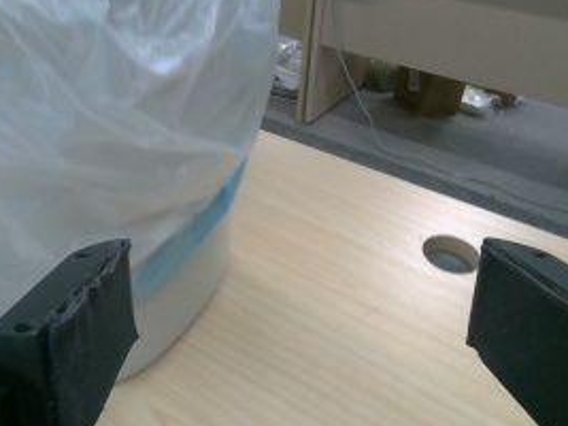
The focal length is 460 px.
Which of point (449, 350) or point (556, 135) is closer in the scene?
point (449, 350)

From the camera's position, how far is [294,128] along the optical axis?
1824 millimetres

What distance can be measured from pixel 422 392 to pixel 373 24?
56.67 inches

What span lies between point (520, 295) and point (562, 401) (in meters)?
0.017

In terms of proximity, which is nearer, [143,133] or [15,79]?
[15,79]

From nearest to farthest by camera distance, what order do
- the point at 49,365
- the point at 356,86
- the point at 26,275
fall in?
the point at 49,365 < the point at 26,275 < the point at 356,86

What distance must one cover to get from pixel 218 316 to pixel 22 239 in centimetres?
18.1

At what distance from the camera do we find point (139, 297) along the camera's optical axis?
0.807 ft

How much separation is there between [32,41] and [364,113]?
6.168 ft

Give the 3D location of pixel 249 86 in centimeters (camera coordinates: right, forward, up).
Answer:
(-1.7, 23.3, 6.3)

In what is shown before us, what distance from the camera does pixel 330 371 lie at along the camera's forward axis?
31.5cm

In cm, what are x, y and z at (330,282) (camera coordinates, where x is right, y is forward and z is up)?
(3.8, 37.9, -5.7)

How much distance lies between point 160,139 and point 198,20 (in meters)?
0.051

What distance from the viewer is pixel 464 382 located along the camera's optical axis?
0.316 m

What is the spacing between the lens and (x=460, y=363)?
0.328 meters

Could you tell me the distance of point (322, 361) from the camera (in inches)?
12.62

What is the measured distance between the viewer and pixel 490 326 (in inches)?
3.49

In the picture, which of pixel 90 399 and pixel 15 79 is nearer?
pixel 90 399

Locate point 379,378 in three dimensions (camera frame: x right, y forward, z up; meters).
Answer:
(0.065, 0.314, -0.112)

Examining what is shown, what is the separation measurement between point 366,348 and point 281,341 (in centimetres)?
6.1

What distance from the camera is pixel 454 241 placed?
435mm

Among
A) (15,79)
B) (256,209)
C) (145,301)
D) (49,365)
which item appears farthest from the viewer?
(256,209)

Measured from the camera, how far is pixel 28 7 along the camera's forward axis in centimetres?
14.0
